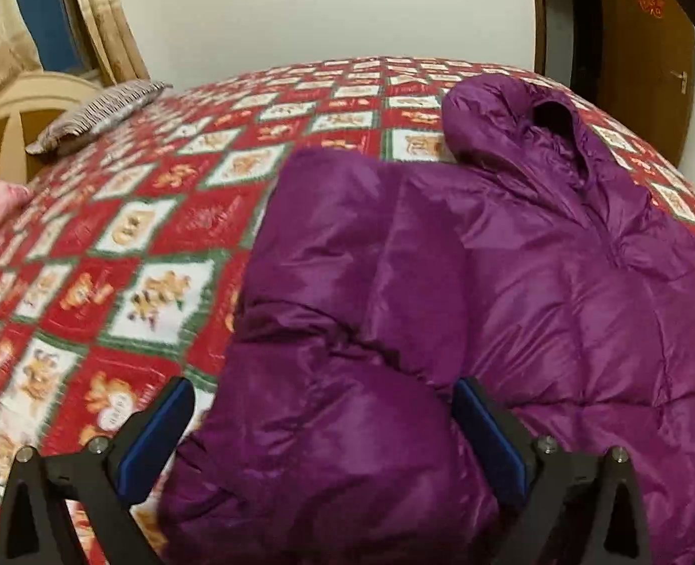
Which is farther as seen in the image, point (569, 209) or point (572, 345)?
point (569, 209)

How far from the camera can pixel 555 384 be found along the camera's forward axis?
10.5 centimetres

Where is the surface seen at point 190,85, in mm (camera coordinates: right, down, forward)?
(-1020, -1344, 1552)

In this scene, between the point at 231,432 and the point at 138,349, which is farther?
the point at 138,349

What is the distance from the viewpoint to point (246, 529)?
0.236 ft

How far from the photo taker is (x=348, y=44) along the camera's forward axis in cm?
144.3

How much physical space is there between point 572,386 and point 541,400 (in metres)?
0.02

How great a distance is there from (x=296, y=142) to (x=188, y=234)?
0.558 ft

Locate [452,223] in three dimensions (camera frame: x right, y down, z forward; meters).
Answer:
(0.060, -0.034, 0.165)

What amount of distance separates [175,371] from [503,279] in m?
0.18

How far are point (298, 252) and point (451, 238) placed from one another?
83 mm

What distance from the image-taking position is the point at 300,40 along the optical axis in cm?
141.3

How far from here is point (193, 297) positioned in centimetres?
18.3

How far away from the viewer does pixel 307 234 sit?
0.370ft

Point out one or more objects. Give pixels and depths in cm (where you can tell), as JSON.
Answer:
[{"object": "red patchwork bedspread", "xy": [128, 261], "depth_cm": 22.1}, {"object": "striped pillow", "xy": [98, 113], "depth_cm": 70.0}, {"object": "purple puffer jacket", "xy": [503, 276], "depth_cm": 14.5}, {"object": "cream headboard", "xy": [2, 113]}]

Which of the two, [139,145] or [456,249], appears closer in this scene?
[456,249]

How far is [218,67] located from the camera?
149.3 cm

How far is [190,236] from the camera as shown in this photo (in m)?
0.23
